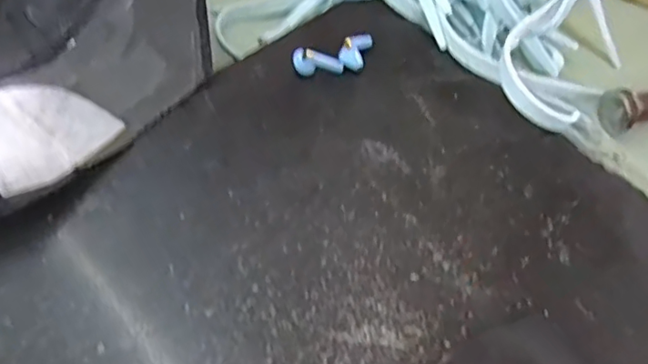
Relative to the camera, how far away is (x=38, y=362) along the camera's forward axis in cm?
26.7

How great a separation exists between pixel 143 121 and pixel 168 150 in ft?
0.08

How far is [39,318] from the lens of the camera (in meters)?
0.28

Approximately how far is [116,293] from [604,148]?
1.075ft

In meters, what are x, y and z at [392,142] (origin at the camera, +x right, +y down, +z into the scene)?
(0.042, -0.024, 0.349)

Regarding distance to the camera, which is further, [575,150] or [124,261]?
[575,150]

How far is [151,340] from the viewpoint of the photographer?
0.28 m

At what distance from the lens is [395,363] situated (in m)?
0.28

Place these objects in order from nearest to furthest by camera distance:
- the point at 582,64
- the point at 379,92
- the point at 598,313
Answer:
the point at 598,313
the point at 379,92
the point at 582,64

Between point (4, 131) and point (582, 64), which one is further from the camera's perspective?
point (582, 64)

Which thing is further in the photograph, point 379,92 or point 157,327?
point 379,92

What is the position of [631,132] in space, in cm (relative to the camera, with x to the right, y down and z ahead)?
(21.7, -3.5, 40.0)

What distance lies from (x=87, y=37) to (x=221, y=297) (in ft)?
0.57

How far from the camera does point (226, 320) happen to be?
0.28 meters

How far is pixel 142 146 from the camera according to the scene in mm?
336

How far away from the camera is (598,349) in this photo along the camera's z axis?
0.28 m

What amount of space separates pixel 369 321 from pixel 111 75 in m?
0.21

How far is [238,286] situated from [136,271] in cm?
5.4

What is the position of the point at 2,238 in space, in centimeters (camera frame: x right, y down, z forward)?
(-16.9, 3.0, 29.8)

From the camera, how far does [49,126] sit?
0.31m

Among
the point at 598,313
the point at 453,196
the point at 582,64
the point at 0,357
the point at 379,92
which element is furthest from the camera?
the point at 582,64

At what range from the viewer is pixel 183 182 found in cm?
32.4

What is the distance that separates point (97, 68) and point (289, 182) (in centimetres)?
13.2
